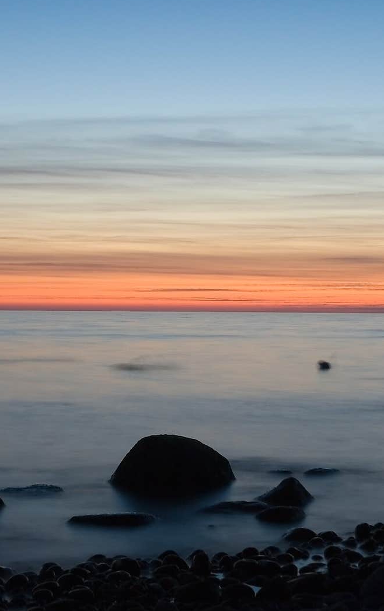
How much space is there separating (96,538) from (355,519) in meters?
4.16

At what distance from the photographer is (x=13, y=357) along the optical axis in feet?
161

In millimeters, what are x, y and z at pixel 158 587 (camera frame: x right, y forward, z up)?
(-352, 8097, -2980)

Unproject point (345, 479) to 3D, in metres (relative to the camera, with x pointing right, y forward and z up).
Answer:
(3.03, 15.35, -3.44)

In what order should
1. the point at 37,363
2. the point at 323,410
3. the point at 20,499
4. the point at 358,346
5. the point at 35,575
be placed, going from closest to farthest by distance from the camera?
the point at 35,575 → the point at 20,499 → the point at 323,410 → the point at 37,363 → the point at 358,346

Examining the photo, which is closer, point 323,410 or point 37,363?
point 323,410

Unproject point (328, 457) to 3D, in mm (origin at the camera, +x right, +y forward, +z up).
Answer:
(3116, 17808, -3479)

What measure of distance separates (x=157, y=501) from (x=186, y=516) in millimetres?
1013

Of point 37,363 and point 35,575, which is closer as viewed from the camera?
point 35,575

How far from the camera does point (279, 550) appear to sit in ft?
33.6

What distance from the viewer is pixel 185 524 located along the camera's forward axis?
11686mm

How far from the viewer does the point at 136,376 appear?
3741 centimetres

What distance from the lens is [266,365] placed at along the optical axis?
44258mm

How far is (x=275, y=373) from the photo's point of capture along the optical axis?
3918 cm

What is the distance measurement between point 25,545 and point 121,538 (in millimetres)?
1335

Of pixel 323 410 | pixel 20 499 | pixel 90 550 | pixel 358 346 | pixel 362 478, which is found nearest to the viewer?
pixel 90 550

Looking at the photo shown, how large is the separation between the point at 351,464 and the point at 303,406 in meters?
10.0

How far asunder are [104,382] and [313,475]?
2031 centimetres

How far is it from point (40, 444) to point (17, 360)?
28.2 meters

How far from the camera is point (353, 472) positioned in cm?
1620

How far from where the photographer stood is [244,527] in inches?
453

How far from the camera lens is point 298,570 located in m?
9.14

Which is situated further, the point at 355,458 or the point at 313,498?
the point at 355,458
